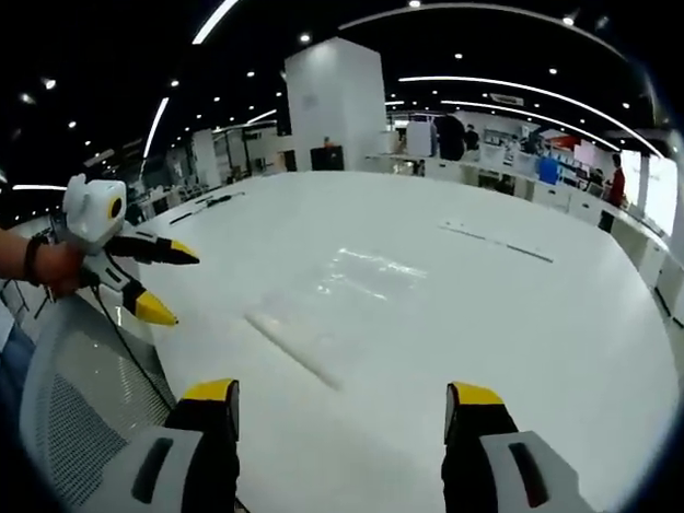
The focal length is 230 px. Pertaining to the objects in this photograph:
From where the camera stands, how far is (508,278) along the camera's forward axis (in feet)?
1.006

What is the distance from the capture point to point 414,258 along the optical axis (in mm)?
382

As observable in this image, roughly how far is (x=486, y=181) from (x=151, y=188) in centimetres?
606.9

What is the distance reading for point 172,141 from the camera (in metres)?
3.515

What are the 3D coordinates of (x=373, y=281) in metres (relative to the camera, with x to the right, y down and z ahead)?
(0.046, 0.037, 0.333)

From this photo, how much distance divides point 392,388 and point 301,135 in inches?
107.67

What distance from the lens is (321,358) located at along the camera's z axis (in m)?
0.221

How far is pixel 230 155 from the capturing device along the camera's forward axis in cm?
424.9

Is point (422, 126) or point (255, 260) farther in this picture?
point (422, 126)

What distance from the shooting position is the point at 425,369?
0.196 m

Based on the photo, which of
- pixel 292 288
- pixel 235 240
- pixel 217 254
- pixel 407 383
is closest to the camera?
pixel 407 383

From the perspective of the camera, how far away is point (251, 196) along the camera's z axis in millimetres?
959

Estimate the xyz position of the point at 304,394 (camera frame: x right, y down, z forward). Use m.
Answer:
(-0.034, 0.127, 0.184)

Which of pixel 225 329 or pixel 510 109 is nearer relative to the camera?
pixel 225 329

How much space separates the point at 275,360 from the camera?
0.219 meters

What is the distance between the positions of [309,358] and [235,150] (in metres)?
5.262

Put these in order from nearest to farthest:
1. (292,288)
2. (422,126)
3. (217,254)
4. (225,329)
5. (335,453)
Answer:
(335,453) < (225,329) < (292,288) < (217,254) < (422,126)

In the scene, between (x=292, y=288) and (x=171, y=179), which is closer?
(x=292, y=288)

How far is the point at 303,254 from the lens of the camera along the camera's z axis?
42.4cm

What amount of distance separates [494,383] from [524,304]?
0.152 meters

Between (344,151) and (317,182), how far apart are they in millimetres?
1437

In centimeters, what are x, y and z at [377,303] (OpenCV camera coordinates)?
(4.5, 6.0, 29.0)

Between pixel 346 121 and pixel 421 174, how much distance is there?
3.209 feet
